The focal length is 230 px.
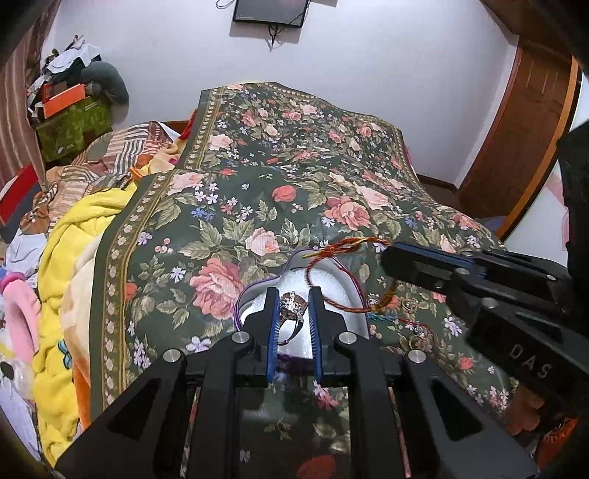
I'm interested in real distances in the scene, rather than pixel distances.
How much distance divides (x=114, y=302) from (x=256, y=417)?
161mm

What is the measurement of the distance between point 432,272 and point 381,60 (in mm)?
1631

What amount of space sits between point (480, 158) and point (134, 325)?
2495 mm

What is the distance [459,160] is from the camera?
1769 mm

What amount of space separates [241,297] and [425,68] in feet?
6.17

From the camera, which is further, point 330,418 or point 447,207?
point 447,207

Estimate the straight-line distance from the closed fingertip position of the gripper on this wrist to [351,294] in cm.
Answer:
6.5

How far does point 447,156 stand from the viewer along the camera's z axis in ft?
5.67

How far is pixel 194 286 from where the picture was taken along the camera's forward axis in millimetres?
173

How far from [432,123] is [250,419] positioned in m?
2.08

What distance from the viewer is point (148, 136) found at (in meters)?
0.70

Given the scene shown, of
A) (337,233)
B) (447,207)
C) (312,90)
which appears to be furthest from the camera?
(312,90)

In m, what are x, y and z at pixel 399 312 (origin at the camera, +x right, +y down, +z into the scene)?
(0.109, 0.079, 0.211)

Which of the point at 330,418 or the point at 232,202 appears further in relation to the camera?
the point at 232,202

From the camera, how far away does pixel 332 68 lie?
1135 millimetres

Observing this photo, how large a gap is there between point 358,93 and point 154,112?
4.580 ft

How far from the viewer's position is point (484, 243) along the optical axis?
0.27m

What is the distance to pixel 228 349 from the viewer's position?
0.07 metres

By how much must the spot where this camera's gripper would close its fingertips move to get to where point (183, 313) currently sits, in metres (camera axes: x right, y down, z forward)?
(-0.090, 0.026, 0.028)

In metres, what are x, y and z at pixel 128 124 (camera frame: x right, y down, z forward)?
(-1.189, -0.804, 1.132)

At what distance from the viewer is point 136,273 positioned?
0.17 meters

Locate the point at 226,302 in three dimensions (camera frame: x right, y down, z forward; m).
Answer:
(-0.056, 0.053, 0.174)

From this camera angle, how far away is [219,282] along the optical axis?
0.597 feet

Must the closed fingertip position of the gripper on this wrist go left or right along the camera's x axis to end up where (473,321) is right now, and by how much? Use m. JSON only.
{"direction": "right", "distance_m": 0.065}

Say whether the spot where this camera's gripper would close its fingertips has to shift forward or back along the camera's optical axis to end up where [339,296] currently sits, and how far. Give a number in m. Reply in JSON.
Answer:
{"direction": "forward", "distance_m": 0.045}

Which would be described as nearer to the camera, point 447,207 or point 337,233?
point 337,233

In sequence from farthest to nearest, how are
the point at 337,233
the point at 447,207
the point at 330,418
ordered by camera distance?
the point at 447,207
the point at 337,233
the point at 330,418
